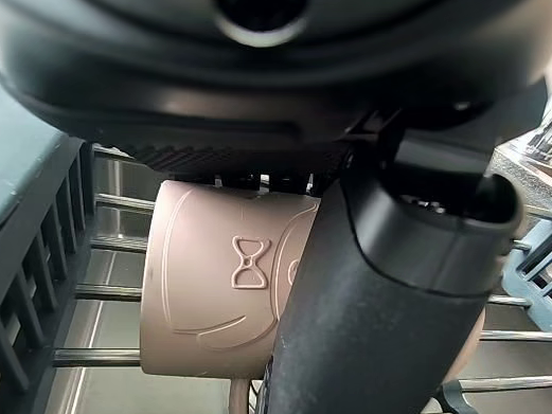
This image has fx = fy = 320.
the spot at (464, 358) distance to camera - 96 millimetres
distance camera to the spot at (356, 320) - 67 millimetres
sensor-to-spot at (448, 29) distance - 48 millimetres
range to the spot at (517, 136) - 63 millimetres
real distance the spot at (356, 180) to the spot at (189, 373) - 75 millimetres
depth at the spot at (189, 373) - 93 millimetres
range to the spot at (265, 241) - 91 millimetres
